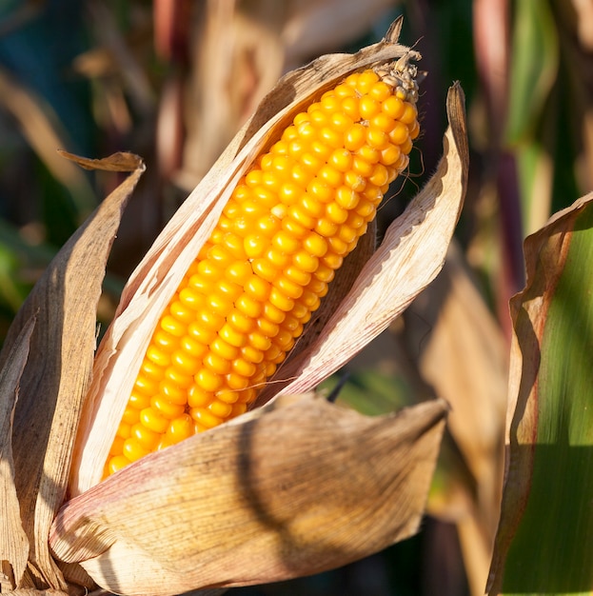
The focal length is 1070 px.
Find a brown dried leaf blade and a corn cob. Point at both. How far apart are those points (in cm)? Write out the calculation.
Brown dried leaf blade: at (256, 501), depth ≈ 33.3 cm
Corn cob: at (268, 261), depth ≈ 37.7 cm
Gap across the image ≈ 7.6 cm
Depth gap = 37.7 - 33.3 = 4.4 cm
Total distance = √(gap across the image² + depth gap²) = √(7.6² + 4.4²) = 8.8 cm
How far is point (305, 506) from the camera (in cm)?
33.2
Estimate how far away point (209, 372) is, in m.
0.378
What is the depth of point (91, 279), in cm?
38.7
